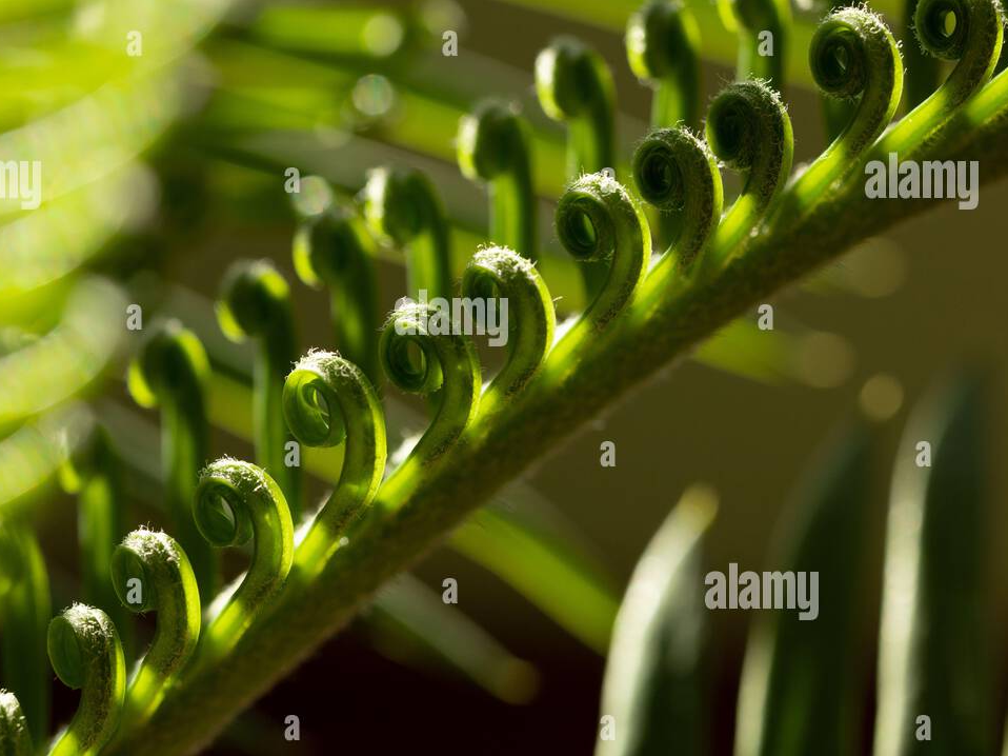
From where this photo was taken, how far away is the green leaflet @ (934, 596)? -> About 20.1 cm
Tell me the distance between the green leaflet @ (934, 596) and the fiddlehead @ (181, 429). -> About 7.2 cm
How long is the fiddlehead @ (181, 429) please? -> About 2.2 cm
